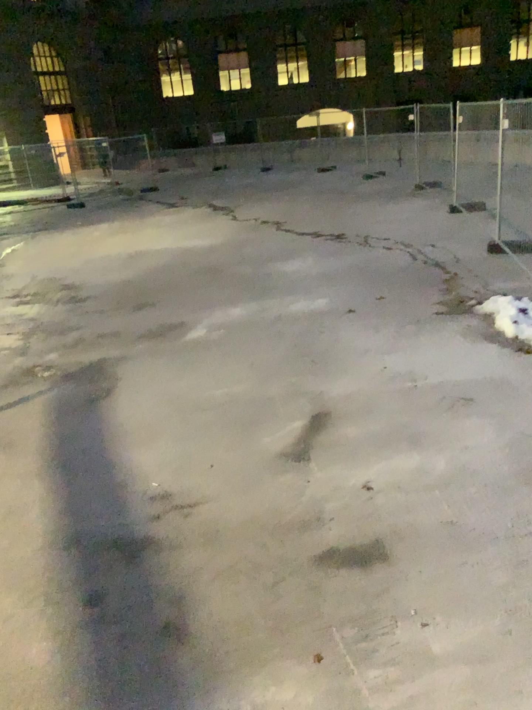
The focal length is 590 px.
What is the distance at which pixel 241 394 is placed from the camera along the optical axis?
477 centimetres

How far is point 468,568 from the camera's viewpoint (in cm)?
287

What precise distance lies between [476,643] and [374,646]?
16.9 inches

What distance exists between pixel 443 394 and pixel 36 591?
9.84 ft

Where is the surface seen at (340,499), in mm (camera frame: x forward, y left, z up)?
(3447, -444, -887)

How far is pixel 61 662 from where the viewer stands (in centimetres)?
261

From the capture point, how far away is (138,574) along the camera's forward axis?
3.05 metres

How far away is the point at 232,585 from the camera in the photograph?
293cm

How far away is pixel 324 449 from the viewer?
3930 millimetres

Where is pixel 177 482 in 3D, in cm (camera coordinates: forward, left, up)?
(377, 56, -86)

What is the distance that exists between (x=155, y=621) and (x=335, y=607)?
845 mm

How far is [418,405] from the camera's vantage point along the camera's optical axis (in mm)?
4297

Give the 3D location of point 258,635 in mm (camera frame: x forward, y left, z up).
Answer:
(2652, 32, -1293)

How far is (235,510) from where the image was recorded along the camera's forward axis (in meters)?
3.46

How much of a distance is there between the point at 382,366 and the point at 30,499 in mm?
2848

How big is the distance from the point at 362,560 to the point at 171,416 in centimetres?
206

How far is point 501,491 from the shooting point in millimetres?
3359

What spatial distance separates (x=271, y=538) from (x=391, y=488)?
2.58 feet
